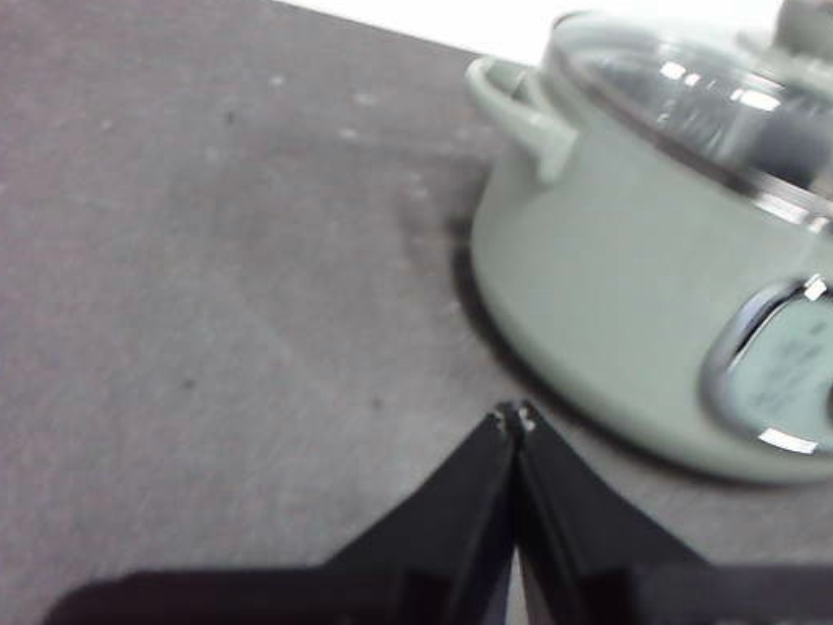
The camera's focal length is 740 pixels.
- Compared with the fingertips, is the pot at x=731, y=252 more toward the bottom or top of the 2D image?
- Top.
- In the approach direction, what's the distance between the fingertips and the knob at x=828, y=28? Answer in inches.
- 9 inches.
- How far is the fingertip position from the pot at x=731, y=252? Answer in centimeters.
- 16 centimeters.
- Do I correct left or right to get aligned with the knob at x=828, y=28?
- Right.
